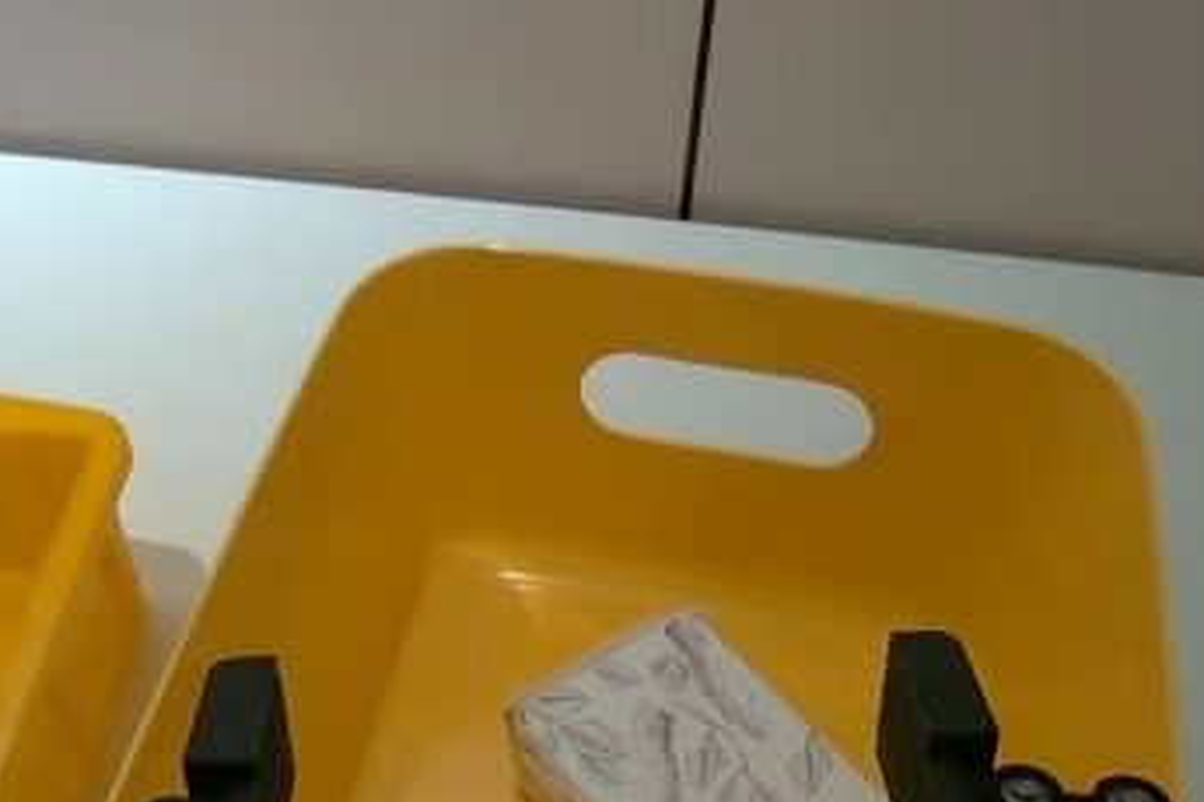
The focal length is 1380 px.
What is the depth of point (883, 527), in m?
0.41
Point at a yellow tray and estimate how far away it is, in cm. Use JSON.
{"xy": [442, 537], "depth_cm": 43.8}
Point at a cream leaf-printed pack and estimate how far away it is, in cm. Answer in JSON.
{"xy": [670, 765], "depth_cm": 30.9}
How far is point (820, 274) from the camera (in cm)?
53.3
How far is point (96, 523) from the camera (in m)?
0.36
